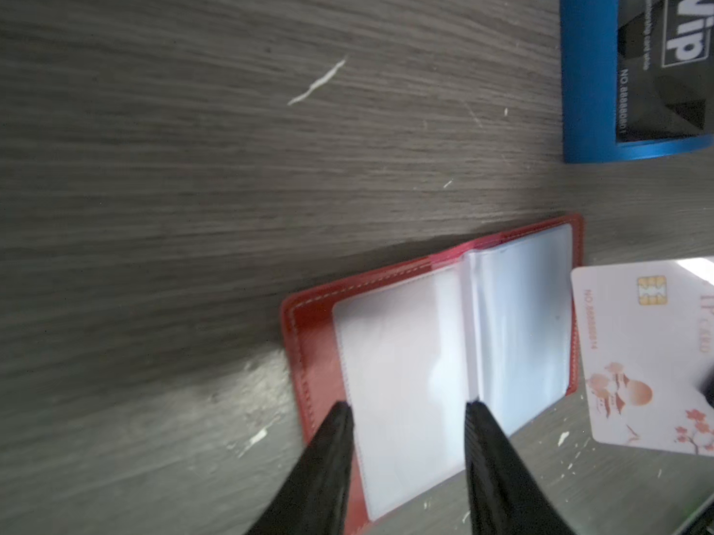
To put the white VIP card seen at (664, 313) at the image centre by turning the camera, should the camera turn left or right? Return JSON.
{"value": "right"}
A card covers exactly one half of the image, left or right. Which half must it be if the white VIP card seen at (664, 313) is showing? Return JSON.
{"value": "left"}
